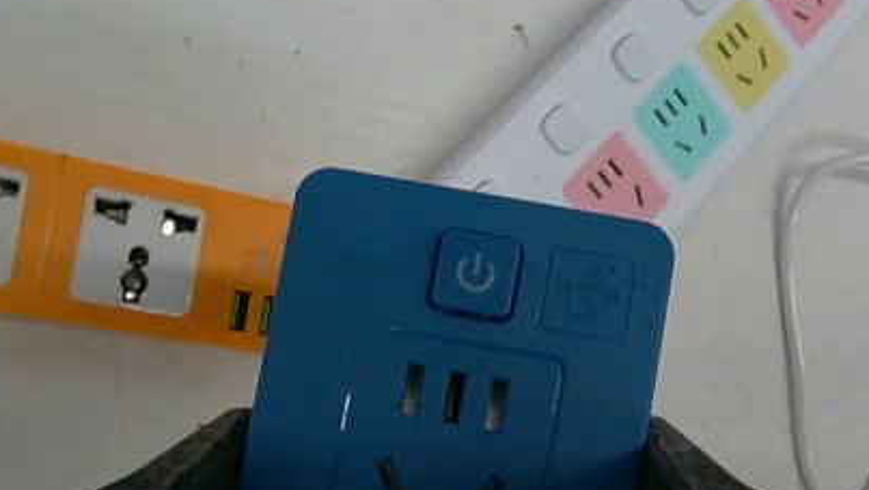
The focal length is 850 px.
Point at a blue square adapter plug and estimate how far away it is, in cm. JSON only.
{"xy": [453, 404], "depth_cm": 12.9}
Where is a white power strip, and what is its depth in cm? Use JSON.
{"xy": [635, 119], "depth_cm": 31.9}
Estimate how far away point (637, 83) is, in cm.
31.9
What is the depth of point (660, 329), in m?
0.129
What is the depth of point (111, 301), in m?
0.252
